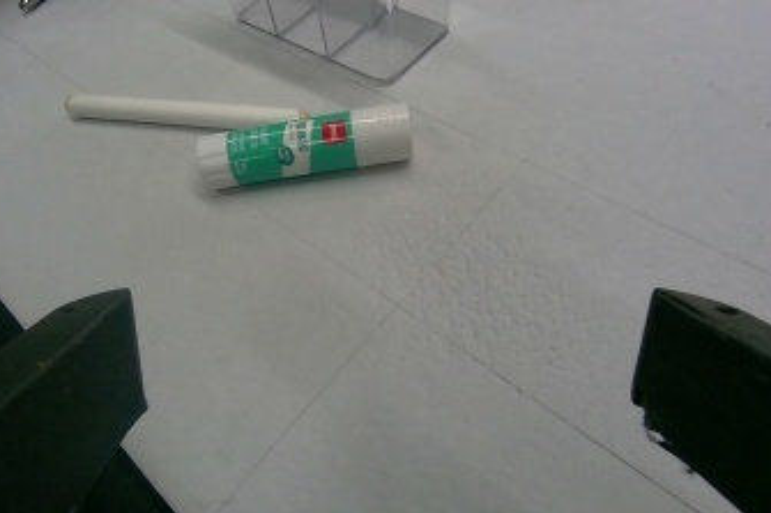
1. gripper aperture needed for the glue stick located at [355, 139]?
0.023 metres
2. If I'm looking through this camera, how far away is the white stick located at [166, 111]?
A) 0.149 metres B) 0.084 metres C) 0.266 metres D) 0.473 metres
C)
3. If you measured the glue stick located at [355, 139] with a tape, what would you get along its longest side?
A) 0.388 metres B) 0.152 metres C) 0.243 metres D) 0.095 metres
D)
